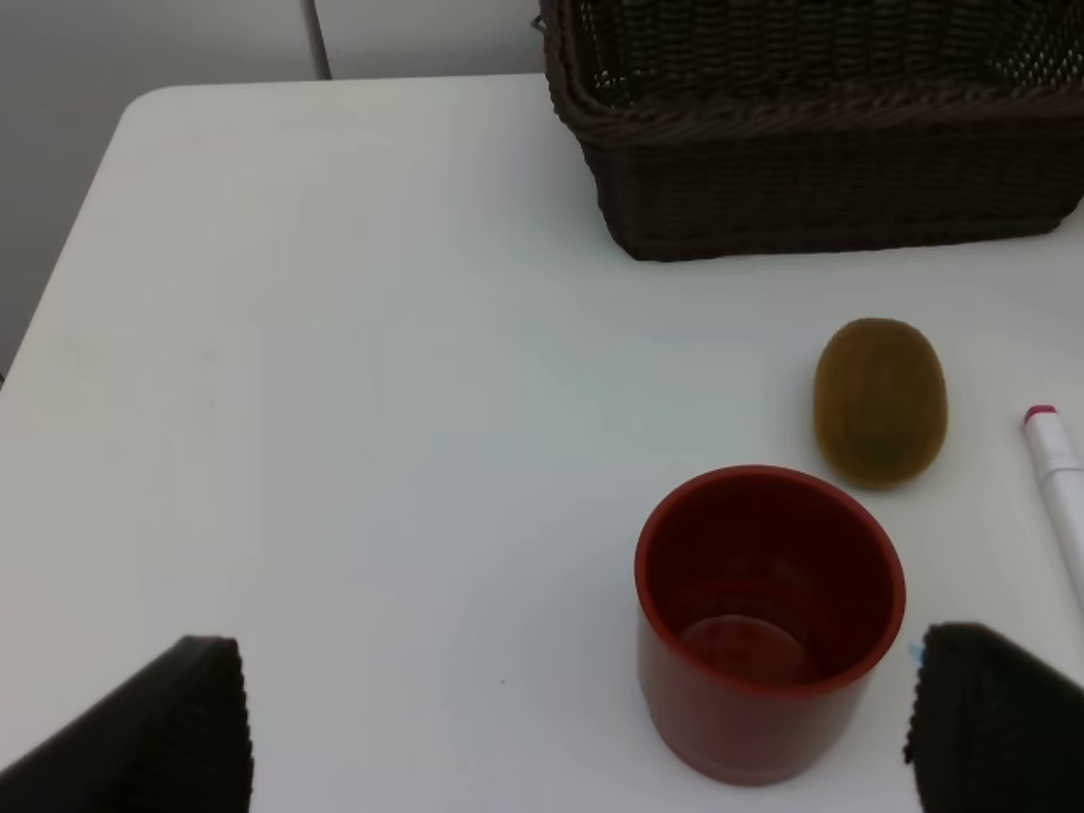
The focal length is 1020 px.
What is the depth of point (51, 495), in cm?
46.5
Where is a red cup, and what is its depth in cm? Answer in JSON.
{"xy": [771, 627], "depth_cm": 39.9}
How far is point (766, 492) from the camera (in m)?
0.359
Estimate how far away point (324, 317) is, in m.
0.535
